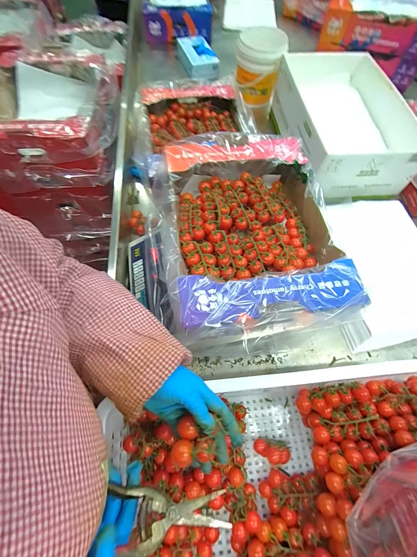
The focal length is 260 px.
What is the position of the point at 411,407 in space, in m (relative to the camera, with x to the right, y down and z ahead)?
(0.362, 0.229, 0.460)

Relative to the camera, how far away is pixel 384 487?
310 millimetres

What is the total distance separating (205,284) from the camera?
1.316 feet

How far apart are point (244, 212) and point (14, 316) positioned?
426 mm

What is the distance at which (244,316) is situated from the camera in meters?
0.374

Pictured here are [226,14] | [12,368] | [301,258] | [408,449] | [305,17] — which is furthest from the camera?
[226,14]

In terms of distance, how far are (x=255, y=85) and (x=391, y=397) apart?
1.033 metres

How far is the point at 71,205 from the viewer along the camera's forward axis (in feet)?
2.845

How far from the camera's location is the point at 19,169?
709mm

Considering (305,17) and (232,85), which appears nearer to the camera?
(232,85)

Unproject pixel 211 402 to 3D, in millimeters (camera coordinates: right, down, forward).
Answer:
(4, 146, 304)

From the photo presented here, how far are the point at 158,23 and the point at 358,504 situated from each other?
65.40 inches

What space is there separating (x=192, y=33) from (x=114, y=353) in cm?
152.5

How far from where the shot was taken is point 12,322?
7.67 inches

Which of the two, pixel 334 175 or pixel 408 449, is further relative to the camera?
pixel 334 175

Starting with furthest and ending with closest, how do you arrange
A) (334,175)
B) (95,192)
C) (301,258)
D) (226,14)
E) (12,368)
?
(226,14)
(95,192)
(334,175)
(301,258)
(12,368)

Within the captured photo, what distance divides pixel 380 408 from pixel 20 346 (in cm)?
54.2

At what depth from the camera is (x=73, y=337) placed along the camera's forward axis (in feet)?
0.959

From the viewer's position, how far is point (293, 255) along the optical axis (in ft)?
1.573

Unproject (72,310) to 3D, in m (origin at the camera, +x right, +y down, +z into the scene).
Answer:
(-0.160, 0.037, 0.303)

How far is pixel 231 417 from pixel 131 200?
0.647 m

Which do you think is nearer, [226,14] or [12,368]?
[12,368]

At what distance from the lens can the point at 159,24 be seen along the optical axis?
113.1 cm
